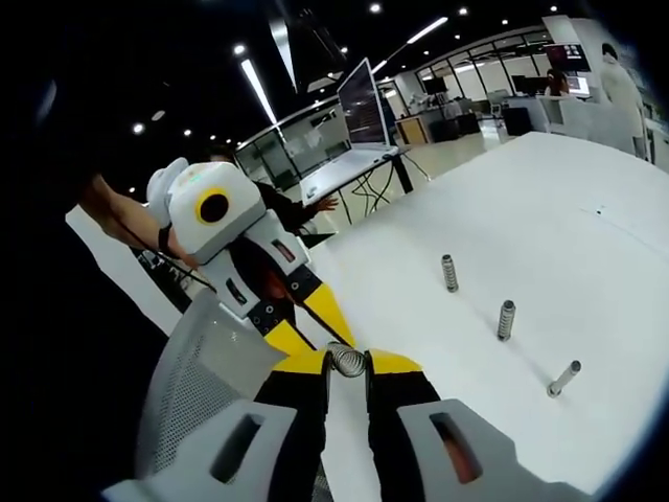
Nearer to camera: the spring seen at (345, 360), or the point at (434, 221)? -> The spring seen at (345, 360), I think.
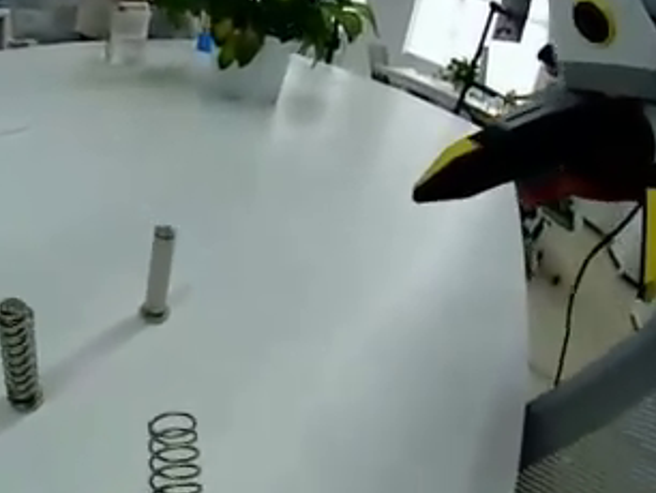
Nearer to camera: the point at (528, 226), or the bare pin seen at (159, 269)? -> The bare pin seen at (159, 269), I think.
